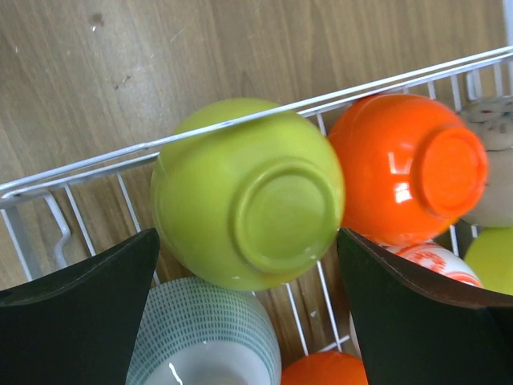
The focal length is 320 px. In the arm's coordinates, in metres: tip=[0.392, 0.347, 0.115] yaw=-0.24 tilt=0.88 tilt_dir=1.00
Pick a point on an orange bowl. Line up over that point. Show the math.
Orange bowl: at (414, 164)
Spot straight below the gripper: (245, 235)
Offset right in the picture ≈ 0.102 m
Offset up in the picture ≈ 0.034 m
Picture right, in the arm's axes = (cos(yaw), sin(yaw)) = (cos(-0.24), sin(-0.24)) = (0.971, -0.238)
Picture up, in the arm's axes = (-sin(yaw), cos(yaw)) = (0.238, 0.971)
Move = offset right × picture right + offset up × picture up = 0.102 × (0.971, -0.238) + 0.034 × (0.238, 0.971) = (0.107, 0.009) m
Goal = tip + move = (0.392, 0.347) + (0.107, 0.009) = (0.499, 0.356) m
Length of the move = √(0.107² + 0.009²) = 0.107 m
Lined up before moving (within 0.02 m)? 0.107 ≥ 0.02, so no
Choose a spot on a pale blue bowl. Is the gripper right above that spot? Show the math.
Pale blue bowl: at (205, 334)
Spot straight below the gripper: (245, 235)
Offset right in the picture ≈ -0.017 m
Offset up in the picture ≈ -0.053 m
Picture right, in the arm's axes = (cos(yaw), sin(yaw)) = (cos(-0.24), sin(-0.24)) = (0.971, -0.238)
Picture up, in the arm's axes = (-sin(yaw), cos(yaw)) = (0.238, 0.971)
Move = offset right × picture right + offset up × picture up = -0.017 × (0.971, -0.238) + (-0.053) × (0.238, 0.971) = (-0.029, -0.047) m
Goal = tip + move = (0.392, 0.347) + (-0.029, -0.047) = (0.363, 0.300) m
Length of the move = √((-0.029)² + (-0.047)²) = 0.055 m
Lined up (within 0.02 m)? 0.055 ≥ 0.02, so no
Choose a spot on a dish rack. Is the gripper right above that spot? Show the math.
Dish rack: at (460, 80)
Spot straight below the gripper: (245, 235)
Offset right in the picture ≈ 0.264 m
Offset up in the picture ≈ 0.124 m
Picture right, in the arm's axes = (cos(yaw), sin(yaw)) = (cos(-0.24), sin(-0.24)) = (0.971, -0.238)
Picture up, in the arm's axes = (-sin(yaw), cos(yaw)) = (0.238, 0.971)
Move = offset right × picture right + offset up × picture up = 0.264 × (0.971, -0.238) + 0.124 × (0.238, 0.971) = (0.286, 0.058) m
Goal = tip + move = (0.392, 0.347) + (0.286, 0.058) = (0.678, 0.405) m
Length of the move = √(0.286² + 0.058²) = 0.292 m
Lined up (within 0.02 m)? 0.292 ≥ 0.02, so no
